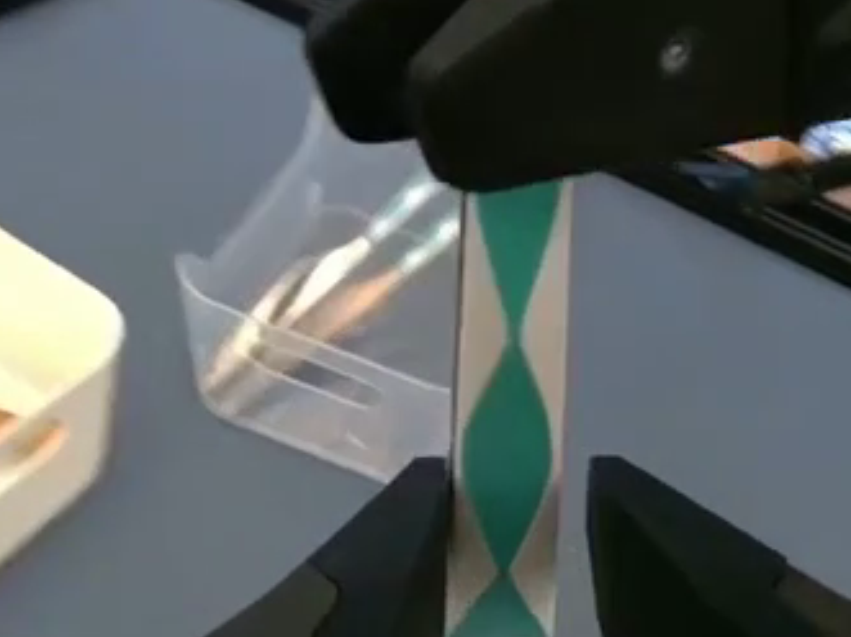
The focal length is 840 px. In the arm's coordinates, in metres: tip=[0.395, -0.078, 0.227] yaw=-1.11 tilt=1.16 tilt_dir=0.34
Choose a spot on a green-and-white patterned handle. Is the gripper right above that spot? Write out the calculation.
Green-and-white patterned handle: pixel (505, 389)
Going straight down, the gripper lands at: (514, 490)
Error right in the image ≈ -0.007 m
Error up in the image ≈ 0.001 m
Image right, in the arm's axes = (cos(yaw), sin(yaw)) = (cos(-1.11), sin(-1.11)) = (0.445, -0.896)
Image up, in the arm's axes = (-sin(yaw), cos(yaw)) = (0.896, 0.445)
Move = error right × image right + error up × image up = -0.007 × (0.445, -0.896) + 0.001 × (0.896, 0.445) = (-0.002, 0.007) m
Goal = tip + move = (0.395, -0.078) + (-0.002, 0.007) = (0.393, -0.071) m
Distance to move = √((-0.002)² + 0.007²) = 0.007 m
Lined up (within 0.02 m)? 0.007 < 0.02, so yes
